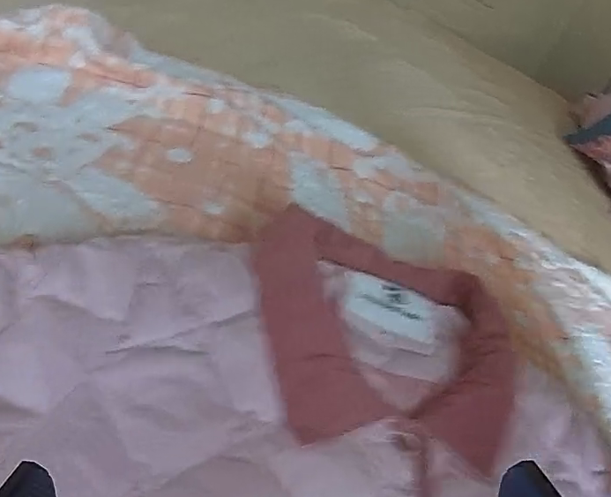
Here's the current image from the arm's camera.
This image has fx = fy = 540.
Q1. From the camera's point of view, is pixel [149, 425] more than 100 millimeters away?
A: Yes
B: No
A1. A

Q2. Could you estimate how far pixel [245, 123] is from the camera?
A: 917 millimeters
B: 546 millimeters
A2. B

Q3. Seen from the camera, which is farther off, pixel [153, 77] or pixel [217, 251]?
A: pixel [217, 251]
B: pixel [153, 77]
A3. B

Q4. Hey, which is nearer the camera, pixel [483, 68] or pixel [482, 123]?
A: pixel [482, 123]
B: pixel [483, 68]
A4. A

